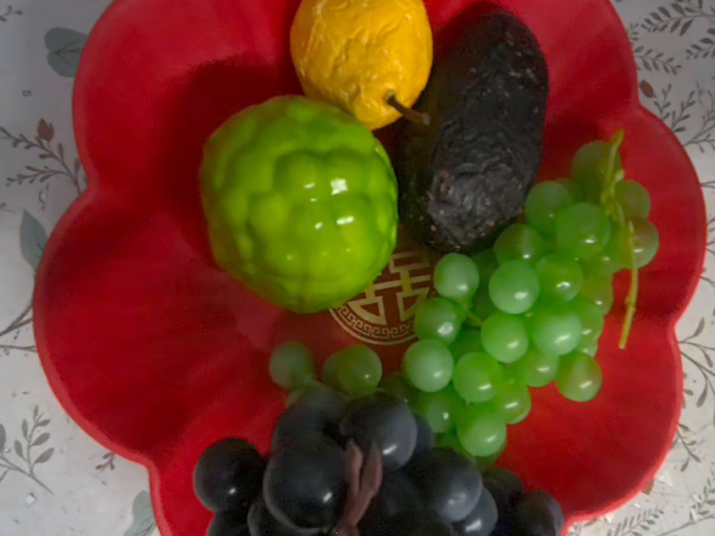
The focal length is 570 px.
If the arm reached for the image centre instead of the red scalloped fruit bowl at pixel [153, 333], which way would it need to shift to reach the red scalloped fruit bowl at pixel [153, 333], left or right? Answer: Left
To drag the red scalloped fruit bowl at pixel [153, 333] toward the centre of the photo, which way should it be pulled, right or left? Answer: Right
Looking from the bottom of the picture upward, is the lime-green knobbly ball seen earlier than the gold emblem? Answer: No
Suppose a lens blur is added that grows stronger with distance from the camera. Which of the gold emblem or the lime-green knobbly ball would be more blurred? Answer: The gold emblem
